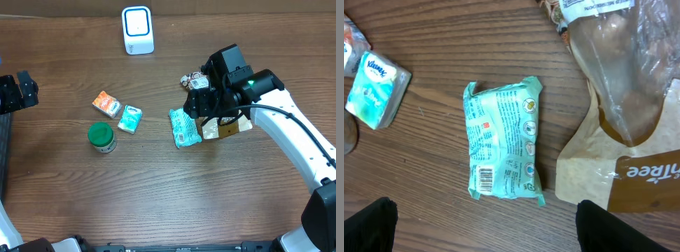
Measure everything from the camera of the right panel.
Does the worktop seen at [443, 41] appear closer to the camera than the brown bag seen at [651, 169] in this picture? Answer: nope
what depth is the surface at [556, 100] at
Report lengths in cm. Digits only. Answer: 22.1
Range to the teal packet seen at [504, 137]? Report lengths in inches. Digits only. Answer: 8.5
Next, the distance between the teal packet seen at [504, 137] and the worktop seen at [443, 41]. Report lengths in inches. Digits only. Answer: 4.9
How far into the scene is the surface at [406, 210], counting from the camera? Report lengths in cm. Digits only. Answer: 28.3
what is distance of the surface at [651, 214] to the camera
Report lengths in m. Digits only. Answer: 0.212
